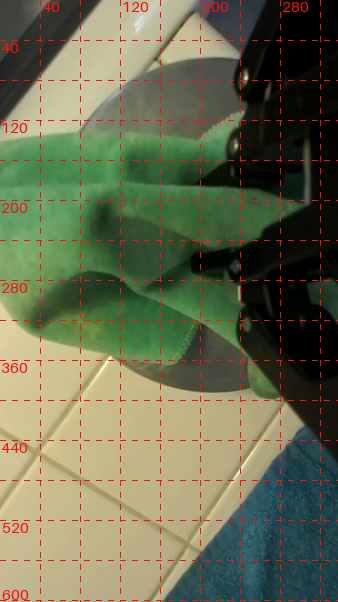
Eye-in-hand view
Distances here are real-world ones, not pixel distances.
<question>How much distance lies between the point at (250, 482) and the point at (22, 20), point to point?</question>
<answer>Best guess: 311 mm.</answer>
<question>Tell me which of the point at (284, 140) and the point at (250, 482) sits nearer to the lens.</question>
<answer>Looks like the point at (284, 140).</answer>
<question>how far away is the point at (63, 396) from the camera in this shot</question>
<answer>Close to 237 mm.</answer>
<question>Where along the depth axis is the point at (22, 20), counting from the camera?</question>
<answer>Depth: 227 mm.</answer>
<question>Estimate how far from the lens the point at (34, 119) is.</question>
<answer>227 mm.</answer>
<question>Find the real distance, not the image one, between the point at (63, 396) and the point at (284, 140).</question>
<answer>approx 193 mm</answer>
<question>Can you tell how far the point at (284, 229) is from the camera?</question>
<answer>Somewhere near 95 mm.</answer>
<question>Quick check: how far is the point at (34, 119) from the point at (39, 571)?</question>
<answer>It's about 265 mm.</answer>
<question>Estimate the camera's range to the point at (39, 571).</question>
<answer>Looks like 241 mm.</answer>
